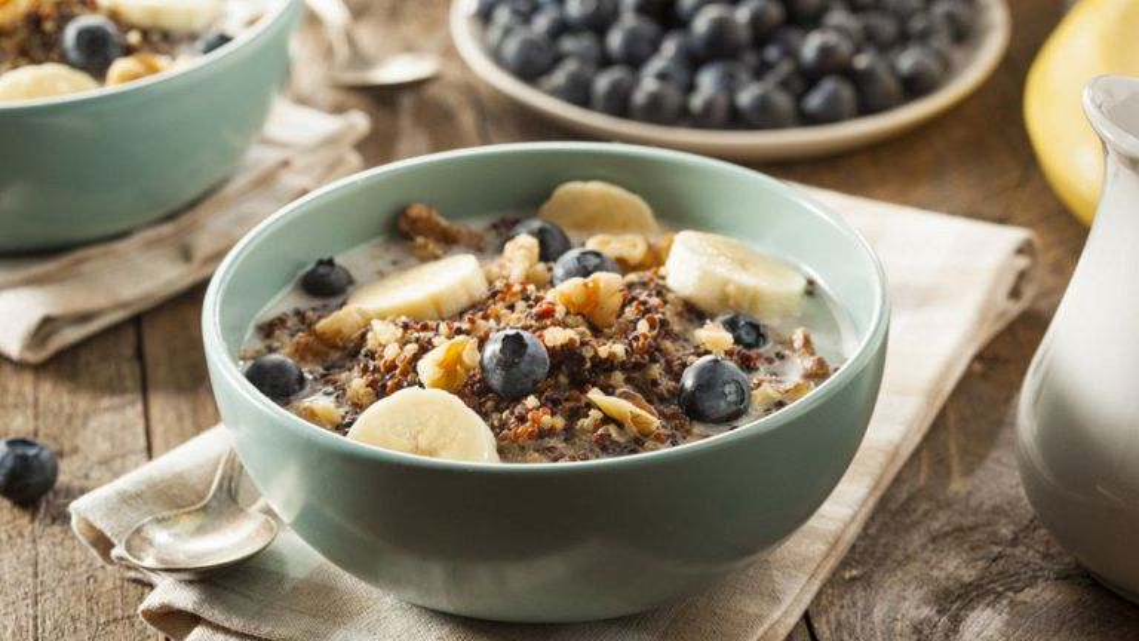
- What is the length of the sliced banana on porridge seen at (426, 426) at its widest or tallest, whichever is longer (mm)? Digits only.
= 29
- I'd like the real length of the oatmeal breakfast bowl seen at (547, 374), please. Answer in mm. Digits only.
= 144
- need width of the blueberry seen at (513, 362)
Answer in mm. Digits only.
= 15
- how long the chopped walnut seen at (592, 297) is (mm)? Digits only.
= 17
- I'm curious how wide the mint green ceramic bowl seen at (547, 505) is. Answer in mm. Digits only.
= 133
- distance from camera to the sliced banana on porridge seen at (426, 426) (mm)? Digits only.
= 456
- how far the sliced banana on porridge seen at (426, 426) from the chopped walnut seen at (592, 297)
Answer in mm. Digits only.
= 61
